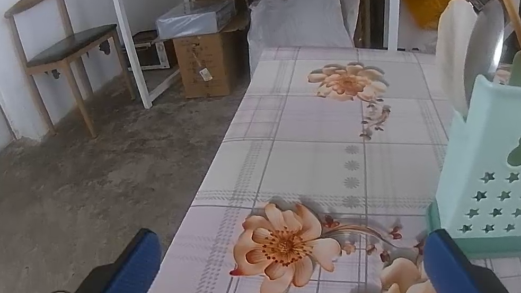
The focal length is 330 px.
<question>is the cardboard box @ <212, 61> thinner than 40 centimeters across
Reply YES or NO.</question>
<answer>YES.</answer>
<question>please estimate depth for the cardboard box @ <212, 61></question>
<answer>Close to 136.5 centimeters.</answer>
